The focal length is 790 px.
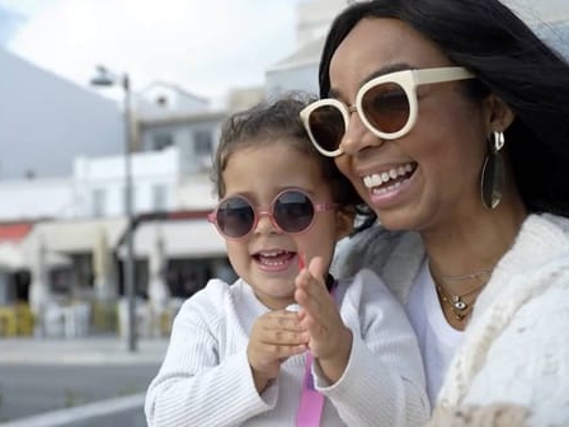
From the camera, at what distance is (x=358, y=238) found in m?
1.91

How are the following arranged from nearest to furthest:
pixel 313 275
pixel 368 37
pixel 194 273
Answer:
pixel 313 275 → pixel 368 37 → pixel 194 273

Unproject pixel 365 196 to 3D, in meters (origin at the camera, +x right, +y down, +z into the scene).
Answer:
(0.15, -0.03, 1.51)

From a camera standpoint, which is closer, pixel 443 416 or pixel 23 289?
pixel 443 416

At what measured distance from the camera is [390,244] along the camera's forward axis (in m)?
1.83

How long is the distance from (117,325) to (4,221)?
870 cm

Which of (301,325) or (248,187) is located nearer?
(301,325)

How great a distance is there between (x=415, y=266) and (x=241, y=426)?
0.51m

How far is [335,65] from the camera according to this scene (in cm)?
152

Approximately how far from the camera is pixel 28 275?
2703 centimetres

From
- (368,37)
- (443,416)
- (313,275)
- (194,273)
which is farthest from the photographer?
(194,273)

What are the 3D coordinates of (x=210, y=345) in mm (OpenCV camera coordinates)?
(-158, 280, 1670)

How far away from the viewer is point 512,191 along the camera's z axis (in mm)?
1582

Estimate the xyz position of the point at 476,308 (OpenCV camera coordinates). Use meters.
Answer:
(0.30, 0.15, 1.24)

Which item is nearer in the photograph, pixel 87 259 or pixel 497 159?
pixel 497 159

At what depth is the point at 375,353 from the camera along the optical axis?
1.48 m

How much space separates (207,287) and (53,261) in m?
19.4

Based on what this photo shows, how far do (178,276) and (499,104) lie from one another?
24.2 metres

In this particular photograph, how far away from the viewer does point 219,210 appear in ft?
5.66

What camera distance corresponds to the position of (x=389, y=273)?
1.77 metres

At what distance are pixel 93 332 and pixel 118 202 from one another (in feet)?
22.0

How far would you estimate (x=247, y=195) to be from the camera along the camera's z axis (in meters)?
1.71

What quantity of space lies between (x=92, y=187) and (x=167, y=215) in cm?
362
